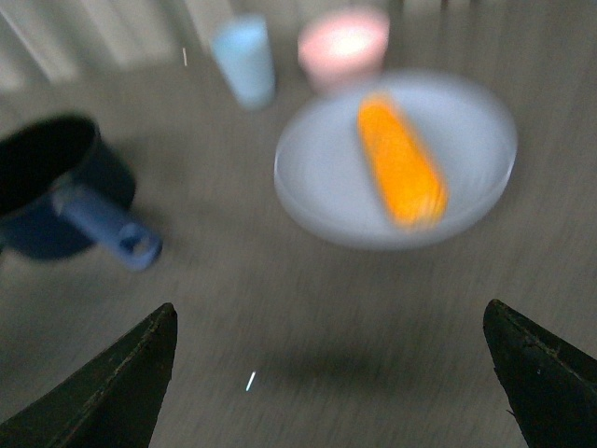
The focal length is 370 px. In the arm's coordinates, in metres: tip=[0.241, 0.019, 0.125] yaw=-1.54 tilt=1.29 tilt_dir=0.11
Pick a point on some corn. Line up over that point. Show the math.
Corn: at (401, 163)
Spot straight below the gripper: below the image
Gap right in the image ~ 0.049 m
Gap up in the image ~ 0.203 m
Image right, in the arm's axes = (cos(yaw), sin(yaw)) = (cos(-1.54), sin(-1.54)) = (0.031, -1.000)
Image up, in the arm's axes = (-sin(yaw), cos(yaw)) = (1.000, 0.031)
Move = gap right * image right + gap up * image up = 0.049 * (0.031, -1.000) + 0.203 * (1.000, 0.031) = (0.205, -0.043) m
Target = tip + move = (0.241, 0.019) + (0.205, -0.043) = (0.446, -0.024) m
Length of the move = sqrt(0.205**2 + (-0.043)**2) = 0.209 m
Lined up before the move (within 0.02 m)? 0.209 >= 0.02, so no
